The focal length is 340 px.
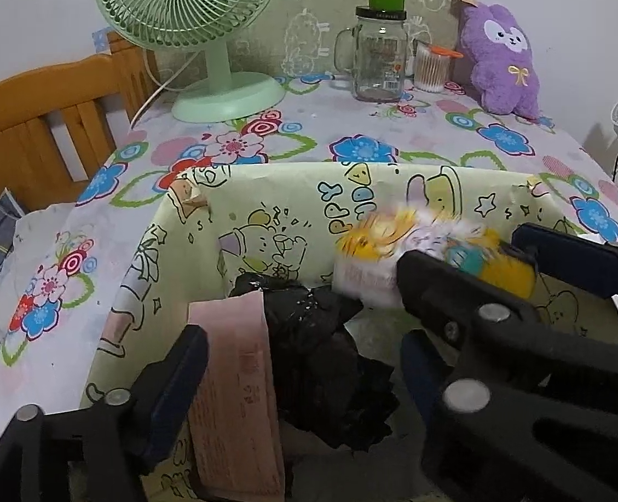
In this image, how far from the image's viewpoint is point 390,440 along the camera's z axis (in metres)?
0.149

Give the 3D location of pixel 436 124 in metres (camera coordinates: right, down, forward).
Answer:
(0.170, -0.166, 0.402)

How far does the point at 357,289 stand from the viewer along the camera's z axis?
119 mm

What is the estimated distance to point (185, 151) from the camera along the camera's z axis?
365mm

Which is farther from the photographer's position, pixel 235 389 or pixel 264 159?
pixel 264 159

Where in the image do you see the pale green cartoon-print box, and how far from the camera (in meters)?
[414, 194], 0.160 meters

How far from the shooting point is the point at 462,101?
47.5 cm

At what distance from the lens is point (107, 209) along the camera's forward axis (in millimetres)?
295

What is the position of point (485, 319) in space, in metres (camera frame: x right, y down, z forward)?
(0.037, 0.015, 0.063)

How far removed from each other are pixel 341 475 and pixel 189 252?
0.133 meters

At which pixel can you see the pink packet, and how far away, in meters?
[236,397], 0.123 meters

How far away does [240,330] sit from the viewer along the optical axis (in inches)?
5.23

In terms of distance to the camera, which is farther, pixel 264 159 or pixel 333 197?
pixel 264 159

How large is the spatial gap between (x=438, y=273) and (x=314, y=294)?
0.071 metres

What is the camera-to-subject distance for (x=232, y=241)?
181 millimetres

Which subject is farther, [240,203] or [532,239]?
[240,203]

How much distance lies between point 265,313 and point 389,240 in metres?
0.062

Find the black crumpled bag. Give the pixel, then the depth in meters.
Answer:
(330, 363), 0.123 meters

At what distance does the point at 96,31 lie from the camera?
42.6 centimetres

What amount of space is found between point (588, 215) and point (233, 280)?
370 mm
